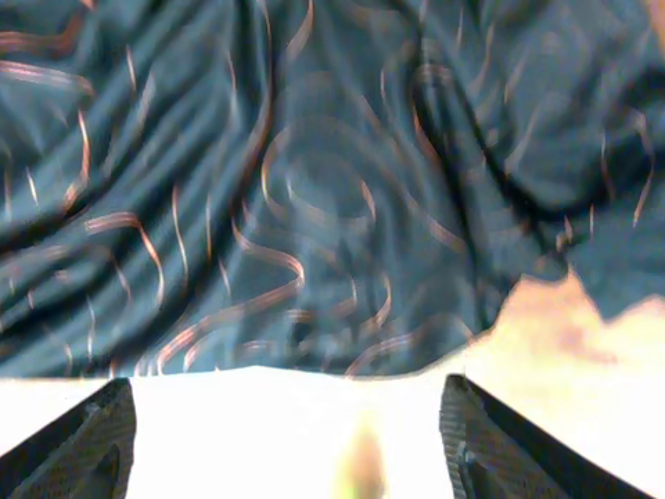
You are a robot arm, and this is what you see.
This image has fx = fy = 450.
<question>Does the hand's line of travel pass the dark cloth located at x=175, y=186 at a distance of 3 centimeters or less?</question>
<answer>no</answer>
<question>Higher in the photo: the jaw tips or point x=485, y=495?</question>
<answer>the jaw tips</answer>
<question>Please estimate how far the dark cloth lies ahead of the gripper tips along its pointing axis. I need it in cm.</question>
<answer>14.8 centimeters</answer>
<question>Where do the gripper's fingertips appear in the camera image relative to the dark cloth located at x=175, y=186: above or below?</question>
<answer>below</answer>
